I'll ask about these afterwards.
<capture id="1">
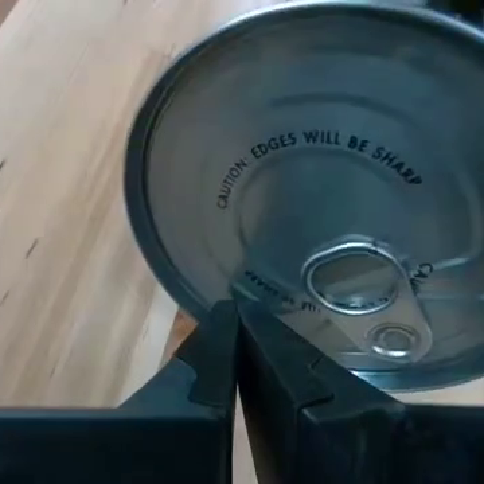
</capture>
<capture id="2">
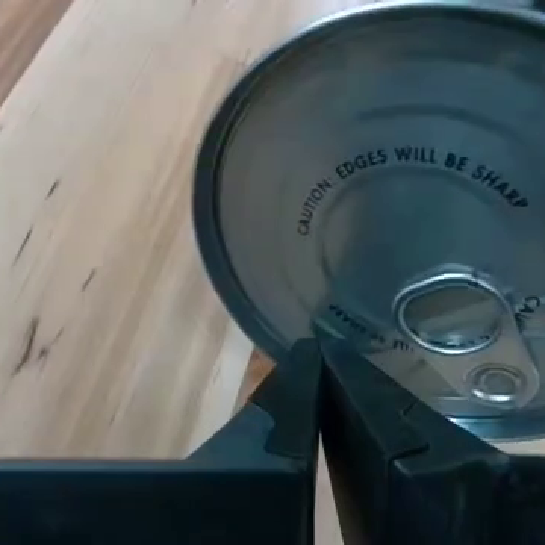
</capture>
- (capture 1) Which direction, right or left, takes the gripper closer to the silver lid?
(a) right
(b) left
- (a) right
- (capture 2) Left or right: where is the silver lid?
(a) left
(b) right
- (b) right
